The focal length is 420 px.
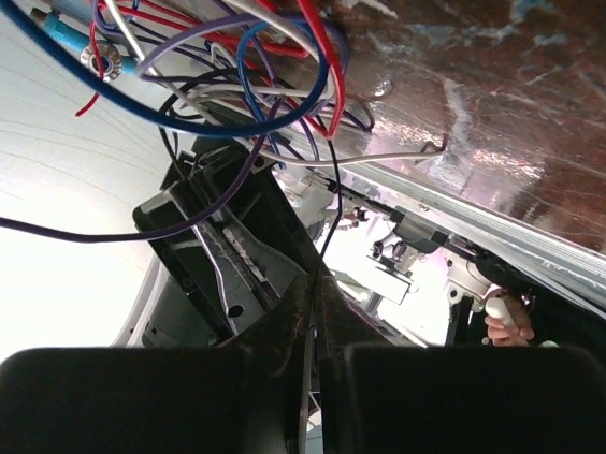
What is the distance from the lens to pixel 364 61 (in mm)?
109

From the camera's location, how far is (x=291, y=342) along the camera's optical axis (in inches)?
3.33

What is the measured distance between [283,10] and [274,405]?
0.277 ft

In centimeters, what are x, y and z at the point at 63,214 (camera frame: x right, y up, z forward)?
(-43.5, 2.3, 77.7)

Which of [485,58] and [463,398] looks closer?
[463,398]

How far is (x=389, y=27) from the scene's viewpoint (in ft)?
0.27

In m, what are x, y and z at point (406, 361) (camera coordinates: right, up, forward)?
(0.008, -0.011, 0.033)

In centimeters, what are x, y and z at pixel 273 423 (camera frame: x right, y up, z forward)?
(-0.4, -2.4, 5.2)

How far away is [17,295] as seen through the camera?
75.4cm

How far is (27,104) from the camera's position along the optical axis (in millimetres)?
678

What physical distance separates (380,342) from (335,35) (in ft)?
0.23

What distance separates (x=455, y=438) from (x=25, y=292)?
892mm

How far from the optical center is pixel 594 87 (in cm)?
6.3

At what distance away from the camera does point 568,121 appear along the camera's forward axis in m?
0.08

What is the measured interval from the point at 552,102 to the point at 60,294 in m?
0.88

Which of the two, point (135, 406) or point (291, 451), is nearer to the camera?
point (135, 406)

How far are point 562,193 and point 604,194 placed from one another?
0.074 ft

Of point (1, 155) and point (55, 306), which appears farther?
point (55, 306)

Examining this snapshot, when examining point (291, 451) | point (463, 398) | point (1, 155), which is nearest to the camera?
point (463, 398)

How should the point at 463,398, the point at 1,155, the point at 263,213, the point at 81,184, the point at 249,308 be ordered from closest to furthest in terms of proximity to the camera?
the point at 463,398 → the point at 249,308 → the point at 263,213 → the point at 1,155 → the point at 81,184

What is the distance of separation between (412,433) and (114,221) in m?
0.89

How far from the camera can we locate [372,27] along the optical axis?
0.281ft

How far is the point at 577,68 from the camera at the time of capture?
0.06 m
